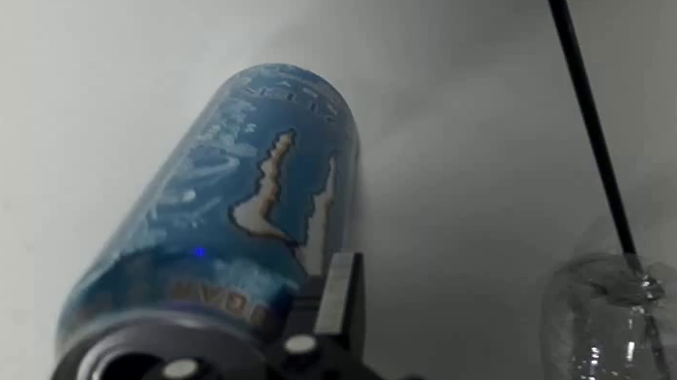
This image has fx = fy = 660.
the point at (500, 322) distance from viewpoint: 342mm
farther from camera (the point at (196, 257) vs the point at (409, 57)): The point at (409, 57)
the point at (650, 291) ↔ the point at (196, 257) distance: 230mm
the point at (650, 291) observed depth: 292mm
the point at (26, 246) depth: 316mm
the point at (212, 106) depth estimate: 245mm
